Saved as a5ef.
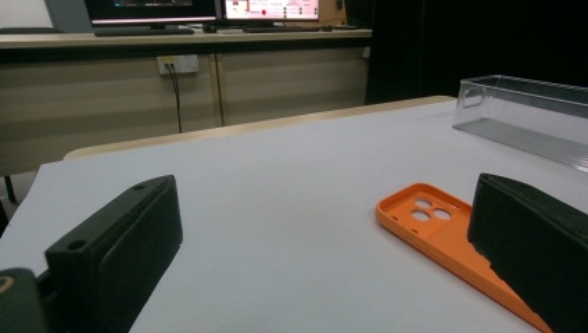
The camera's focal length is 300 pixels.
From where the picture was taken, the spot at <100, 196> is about 29.2 centimetres away.
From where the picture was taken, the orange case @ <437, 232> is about 24.3 centimetres away.
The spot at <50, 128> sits 121.2 centimetres from the camera.
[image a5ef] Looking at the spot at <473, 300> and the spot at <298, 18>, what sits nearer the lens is the spot at <473, 300>.
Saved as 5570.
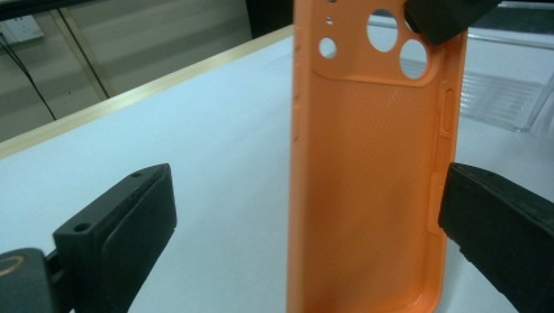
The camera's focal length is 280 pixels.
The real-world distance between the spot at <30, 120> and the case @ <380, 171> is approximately 148.4 centimetres.
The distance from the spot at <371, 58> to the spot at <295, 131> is 4.7 centimetres.
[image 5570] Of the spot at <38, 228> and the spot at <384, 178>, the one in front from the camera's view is the spot at <384, 178>.
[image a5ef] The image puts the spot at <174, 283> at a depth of 20.0 centimetres.
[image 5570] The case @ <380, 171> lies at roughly 12.7 centimetres from the camera.
